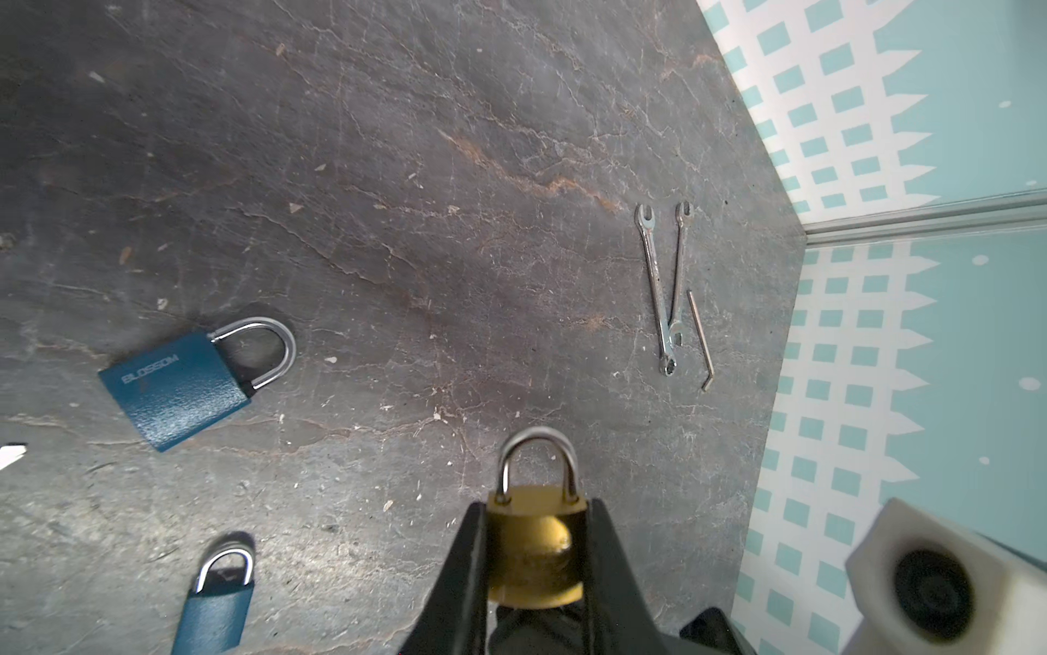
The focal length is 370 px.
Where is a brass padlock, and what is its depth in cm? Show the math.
Position in the image: (536, 517)
Edges: (488, 517), (584, 517)
Apparent size = 584 − 488 = 96 px
Actual size ≈ 2.3 cm
Depth = focal length × actual size ÷ apparent size = 370 × 2.3 ÷ 96 = 8.9 cm
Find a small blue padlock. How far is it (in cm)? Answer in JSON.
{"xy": [176, 389], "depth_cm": 15.2}
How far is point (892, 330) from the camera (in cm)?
55.2
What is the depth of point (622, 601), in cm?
6.0
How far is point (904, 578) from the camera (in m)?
0.10
